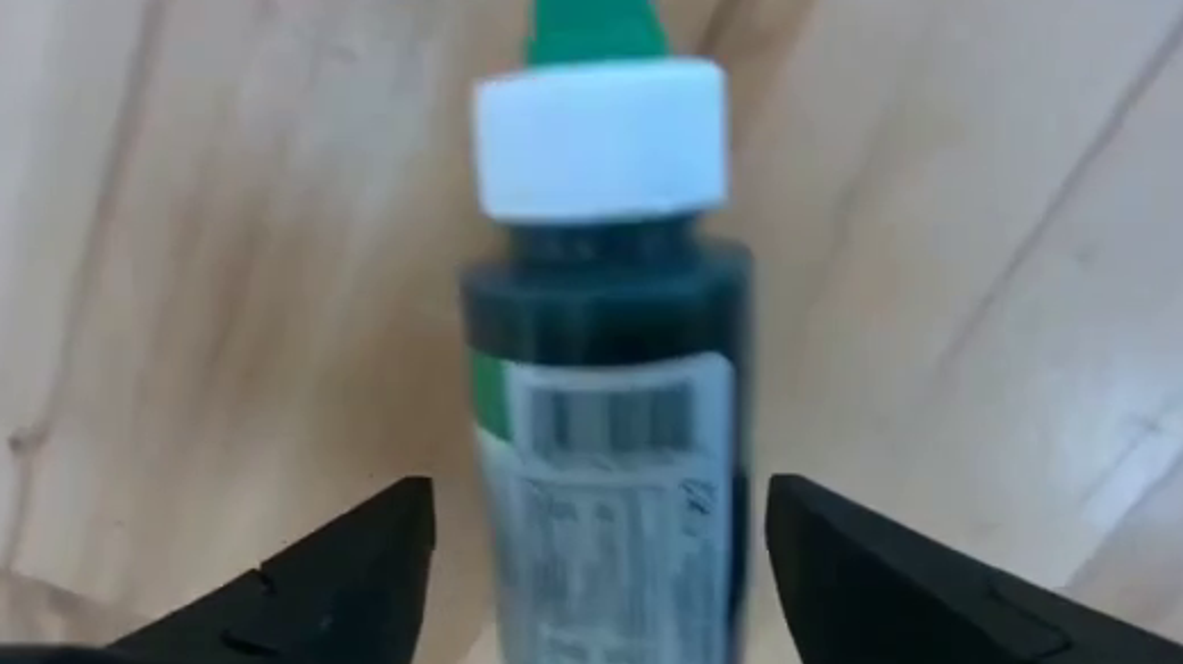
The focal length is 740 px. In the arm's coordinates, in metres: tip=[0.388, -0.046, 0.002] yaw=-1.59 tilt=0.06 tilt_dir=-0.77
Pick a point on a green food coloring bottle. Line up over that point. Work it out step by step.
Green food coloring bottle: pixel (606, 492)
Going straight down, the gripper lands at: (605, 512)
Offset right in the image ≈ -0.003 m
Offset up in the image ≈ 0.016 m
Image right, in the arm's axes = (cos(yaw), sin(yaw)) = (cos(-1.59), sin(-1.59)) = (-0.019, -1.000)
Image up, in the arm's axes = (-sin(yaw), cos(yaw)) = (1.000, -0.019)
Move = offset right × image right + offset up × image up = -0.003 × (-0.019, -1.000) + 0.016 × (1.000, -0.019) = (0.016, 0.003) m
Goal = tip + move = (0.388, -0.046) + (0.016, 0.003) = (0.404, -0.043) m
Distance to move = √(0.016² + 0.003²) = 0.016 m
Already lined up (within 0.02 m)? 0.016 < 0.02, so yes
